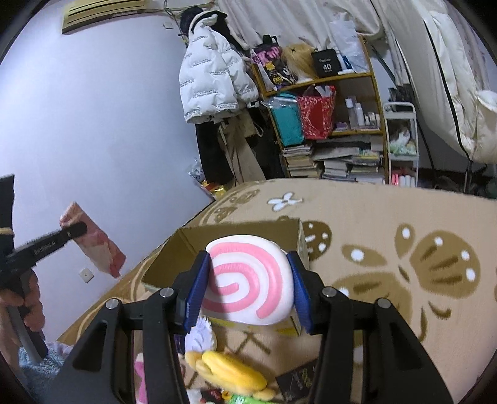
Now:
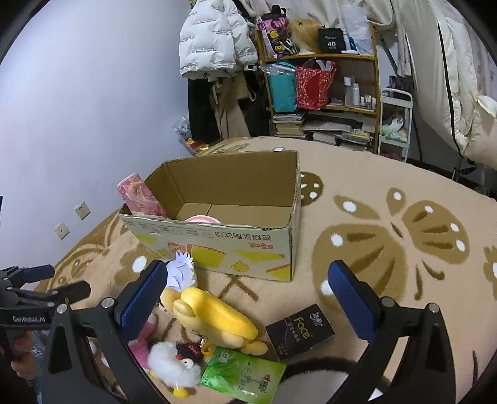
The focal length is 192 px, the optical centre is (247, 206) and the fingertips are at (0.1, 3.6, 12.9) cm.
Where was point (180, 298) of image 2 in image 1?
[201, 358]
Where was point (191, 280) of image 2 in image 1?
[211, 342]
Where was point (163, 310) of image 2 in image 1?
[188, 361]
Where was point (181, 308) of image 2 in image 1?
[201, 369]
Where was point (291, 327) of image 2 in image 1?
[296, 378]
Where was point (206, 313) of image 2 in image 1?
[221, 372]
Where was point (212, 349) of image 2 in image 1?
[230, 395]
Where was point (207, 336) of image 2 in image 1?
[224, 387]
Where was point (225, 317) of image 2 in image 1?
[237, 375]
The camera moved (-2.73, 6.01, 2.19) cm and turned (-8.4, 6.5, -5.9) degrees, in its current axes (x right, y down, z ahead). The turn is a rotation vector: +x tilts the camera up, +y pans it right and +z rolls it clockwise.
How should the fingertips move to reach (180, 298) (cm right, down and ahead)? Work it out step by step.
Same point in image 1: (201, 358)
Lens distortion: too large to triangulate
Depth by eye: about 16.0 cm
Right of the camera: about -6.4 cm
Down from the camera: about 8.8 cm
Offset = (right, down, depth) - fingertips = (-6.4, 8.8, 16.0) - (0.1, 3.6, 12.9) = (-6.5, 5.2, 3.1) cm
If I closed now, would that point be between the fingertips? no
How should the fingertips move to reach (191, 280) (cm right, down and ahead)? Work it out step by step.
Same point in image 1: (211, 342)
Lens distortion: too large to triangulate
Depth by eye: about 21.3 cm
Right of the camera: about -6.8 cm
Down from the camera: about 9.0 cm
Offset = (right, down, depth) - fingertips = (-6.8, 9.0, 21.3) - (0.1, 3.6, 12.9) = (-6.9, 5.4, 8.4) cm
If I closed now, would that point be between the fingertips? no
